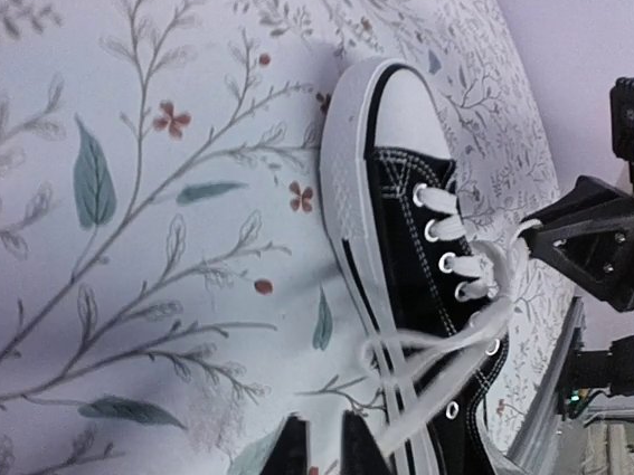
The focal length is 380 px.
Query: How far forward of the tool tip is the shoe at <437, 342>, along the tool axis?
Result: about 5.5 centimetres
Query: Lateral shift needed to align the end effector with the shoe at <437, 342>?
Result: 4.7 centimetres to the right
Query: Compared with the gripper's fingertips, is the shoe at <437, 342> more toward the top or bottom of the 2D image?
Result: top
